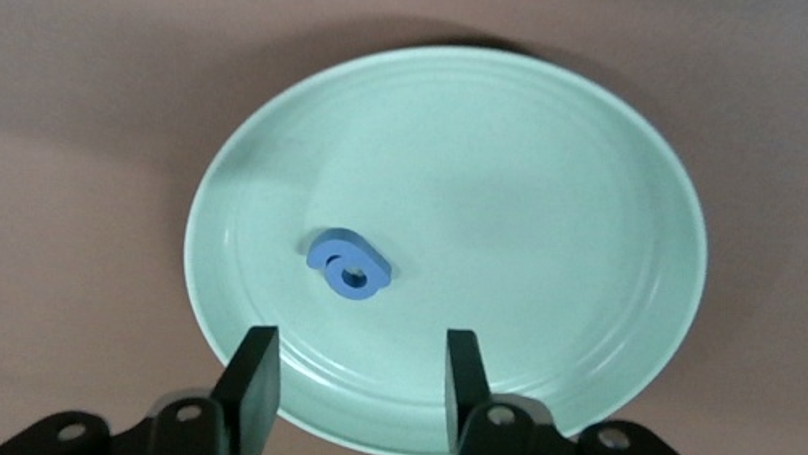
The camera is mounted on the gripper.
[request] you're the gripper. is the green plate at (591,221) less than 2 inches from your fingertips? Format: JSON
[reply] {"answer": false}
